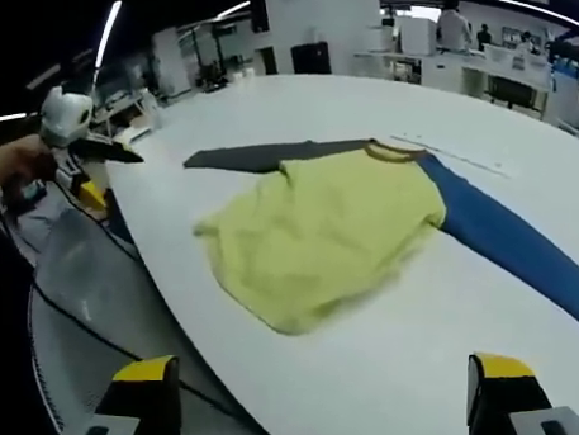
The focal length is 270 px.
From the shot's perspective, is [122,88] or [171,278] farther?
[122,88]

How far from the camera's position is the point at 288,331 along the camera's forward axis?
266mm

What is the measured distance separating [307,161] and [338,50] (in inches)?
109.97

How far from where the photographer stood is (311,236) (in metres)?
0.37

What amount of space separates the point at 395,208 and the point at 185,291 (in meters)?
0.32

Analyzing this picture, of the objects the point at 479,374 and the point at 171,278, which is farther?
the point at 171,278

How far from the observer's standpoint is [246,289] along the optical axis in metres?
0.32

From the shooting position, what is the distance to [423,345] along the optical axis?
0.717ft

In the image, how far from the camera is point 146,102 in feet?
3.36

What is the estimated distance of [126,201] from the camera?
61.8 cm

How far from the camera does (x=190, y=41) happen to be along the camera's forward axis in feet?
16.09

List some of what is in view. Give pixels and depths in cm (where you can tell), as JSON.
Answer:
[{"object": "dark grey sleeve", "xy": [257, 156], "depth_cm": 60.9}, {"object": "blue sleeve", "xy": [518, 254], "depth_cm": 26.2}, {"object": "white table", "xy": [454, 358], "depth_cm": 19.8}, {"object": "dark cable", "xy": [113, 345]}]

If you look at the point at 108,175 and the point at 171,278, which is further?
the point at 108,175

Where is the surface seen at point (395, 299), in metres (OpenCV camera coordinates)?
(0.116, 0.090, 0.268)

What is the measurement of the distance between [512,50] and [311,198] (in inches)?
92.92

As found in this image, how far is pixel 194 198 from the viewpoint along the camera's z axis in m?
0.53

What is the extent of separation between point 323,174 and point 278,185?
86mm

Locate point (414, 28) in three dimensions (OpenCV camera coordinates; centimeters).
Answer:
(106.4, -179.1, 182.3)
